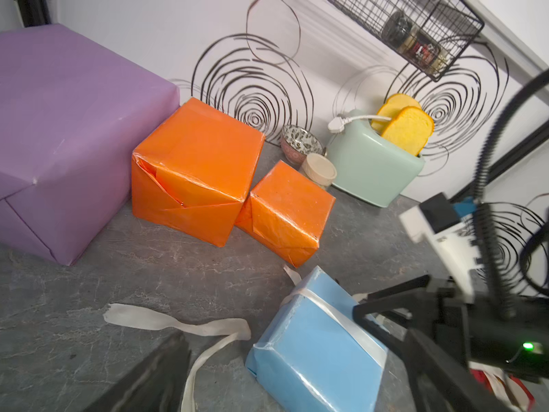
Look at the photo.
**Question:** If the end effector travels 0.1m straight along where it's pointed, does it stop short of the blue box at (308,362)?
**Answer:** No

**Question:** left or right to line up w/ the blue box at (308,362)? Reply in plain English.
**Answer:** Horizontally, the blue box at (308,362) is offset from the gripper to the right.

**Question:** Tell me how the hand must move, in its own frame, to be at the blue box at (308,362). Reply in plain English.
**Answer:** The TCP reaches the blue box at (308,362) after a tool-frame translation of 0.016m right, 0.157m down and 0.085m forward.

